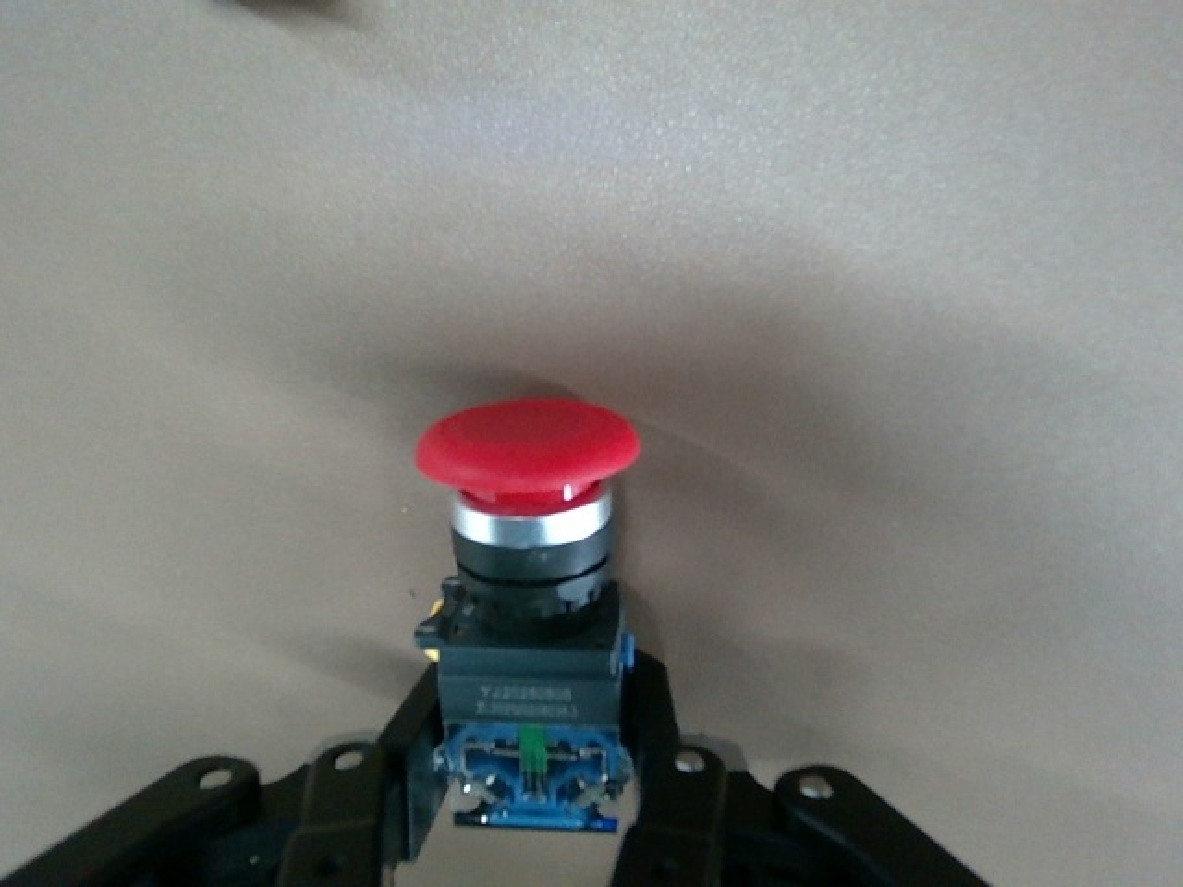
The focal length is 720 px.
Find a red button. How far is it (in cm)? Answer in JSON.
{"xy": [524, 457], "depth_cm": 11.7}
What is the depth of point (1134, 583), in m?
0.137
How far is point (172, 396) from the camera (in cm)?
15.5
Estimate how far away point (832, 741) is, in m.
0.155
